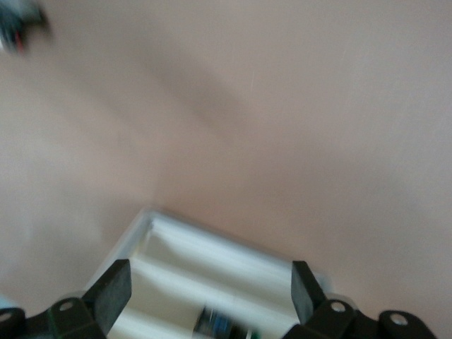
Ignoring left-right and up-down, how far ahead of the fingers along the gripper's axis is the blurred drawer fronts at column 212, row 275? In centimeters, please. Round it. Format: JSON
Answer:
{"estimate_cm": 22}
